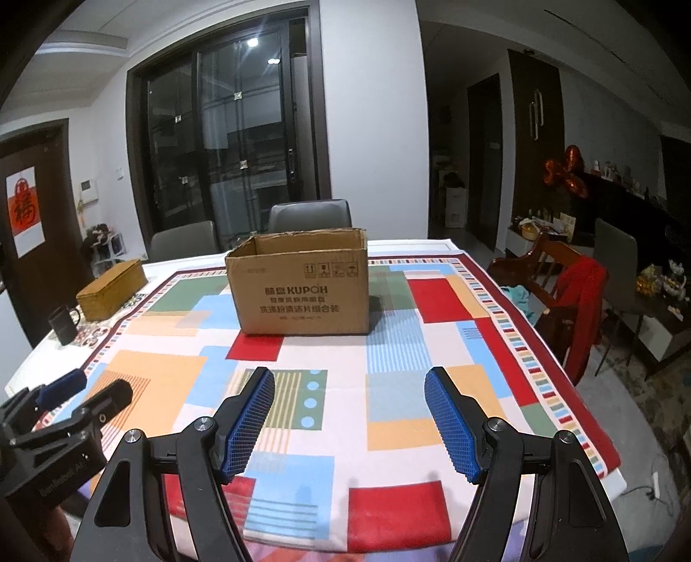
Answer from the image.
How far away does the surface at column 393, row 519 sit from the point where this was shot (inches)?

7.3

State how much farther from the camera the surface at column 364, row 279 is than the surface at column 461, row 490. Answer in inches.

7.8

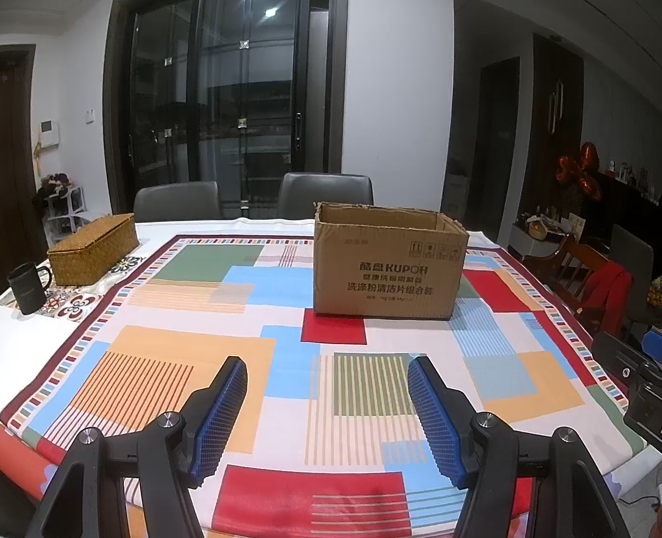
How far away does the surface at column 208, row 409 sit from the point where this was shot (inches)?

3.1

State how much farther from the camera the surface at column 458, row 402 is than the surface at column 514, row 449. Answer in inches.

1.0

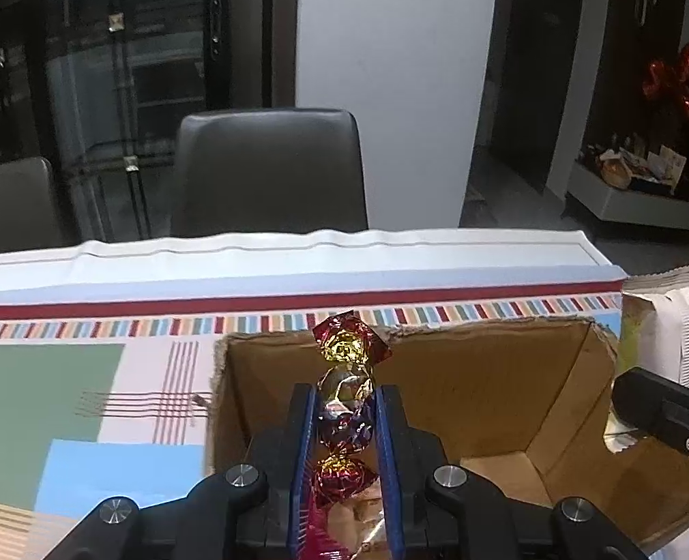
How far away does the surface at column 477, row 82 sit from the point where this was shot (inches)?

46.3

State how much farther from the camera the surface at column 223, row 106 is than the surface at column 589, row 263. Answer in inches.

25.5

